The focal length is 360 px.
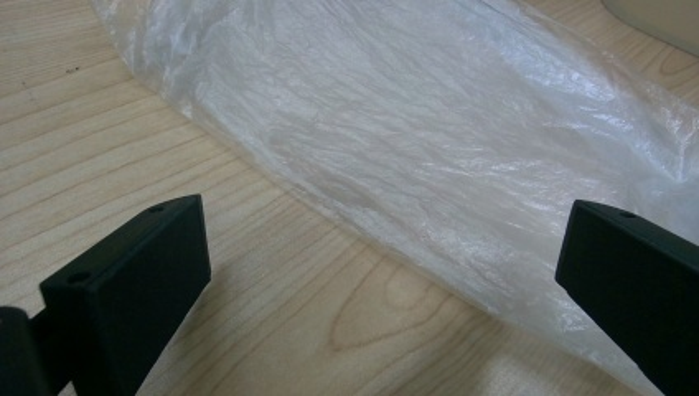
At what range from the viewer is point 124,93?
12.9cm

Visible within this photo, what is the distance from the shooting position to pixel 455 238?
117mm

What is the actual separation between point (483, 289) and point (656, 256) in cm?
4.9

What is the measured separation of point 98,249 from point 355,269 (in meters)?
0.066

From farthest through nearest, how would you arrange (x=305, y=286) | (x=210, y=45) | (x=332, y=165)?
(x=210, y=45), (x=332, y=165), (x=305, y=286)

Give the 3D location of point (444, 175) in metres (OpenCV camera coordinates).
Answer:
(0.034, -0.008, 0.130)

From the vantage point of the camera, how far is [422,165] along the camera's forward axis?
0.429 feet

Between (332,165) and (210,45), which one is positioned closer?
(332,165)

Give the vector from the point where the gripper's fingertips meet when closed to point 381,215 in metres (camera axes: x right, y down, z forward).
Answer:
(0.001, -0.002, 0.005)

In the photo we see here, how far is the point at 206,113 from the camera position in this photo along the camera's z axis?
0.425 ft

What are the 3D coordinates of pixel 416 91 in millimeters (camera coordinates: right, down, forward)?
(28, -45, 151)

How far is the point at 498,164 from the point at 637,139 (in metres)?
0.072

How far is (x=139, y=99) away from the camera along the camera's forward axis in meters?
0.129

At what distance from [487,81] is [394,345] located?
122 mm

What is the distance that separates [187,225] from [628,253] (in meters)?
0.091

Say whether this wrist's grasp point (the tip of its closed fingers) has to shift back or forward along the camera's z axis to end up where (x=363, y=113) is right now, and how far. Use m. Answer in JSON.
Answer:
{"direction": "forward", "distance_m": 0.026}

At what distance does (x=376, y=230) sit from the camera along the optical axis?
0.115 metres

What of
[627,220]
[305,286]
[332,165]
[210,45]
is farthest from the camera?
[210,45]

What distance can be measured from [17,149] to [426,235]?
0.436 ft

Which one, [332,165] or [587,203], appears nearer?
[587,203]

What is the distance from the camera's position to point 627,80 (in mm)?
172

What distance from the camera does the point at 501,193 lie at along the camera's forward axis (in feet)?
0.425

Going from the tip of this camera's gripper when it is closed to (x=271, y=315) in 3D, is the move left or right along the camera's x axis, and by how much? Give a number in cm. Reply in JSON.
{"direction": "left", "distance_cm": 3.1}

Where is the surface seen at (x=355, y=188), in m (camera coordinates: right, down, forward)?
(0.002, -0.003, 0.122)

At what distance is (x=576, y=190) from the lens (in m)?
0.135

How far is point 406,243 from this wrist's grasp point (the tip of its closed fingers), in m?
0.011

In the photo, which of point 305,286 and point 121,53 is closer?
point 305,286
